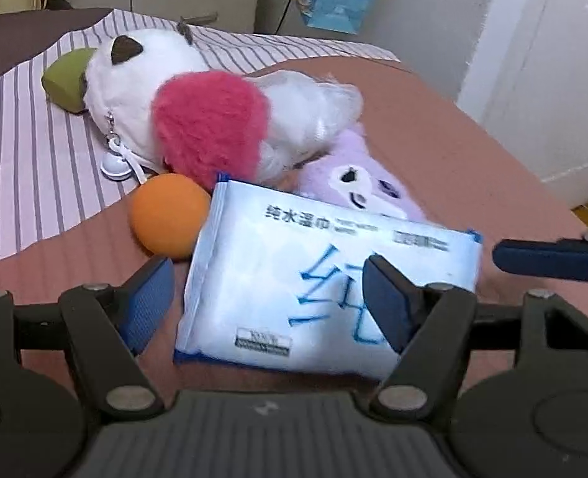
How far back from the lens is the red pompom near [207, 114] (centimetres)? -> It's about 20.3 cm away.
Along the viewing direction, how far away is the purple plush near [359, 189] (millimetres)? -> It's roughly 229 mm from the lens.
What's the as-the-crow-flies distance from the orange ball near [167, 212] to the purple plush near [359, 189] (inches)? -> They're about 3.7 in apart.
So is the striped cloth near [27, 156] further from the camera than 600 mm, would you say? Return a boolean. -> false
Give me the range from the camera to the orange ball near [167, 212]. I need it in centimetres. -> It's 20.1 cm away.
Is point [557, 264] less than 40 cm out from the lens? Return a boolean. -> true
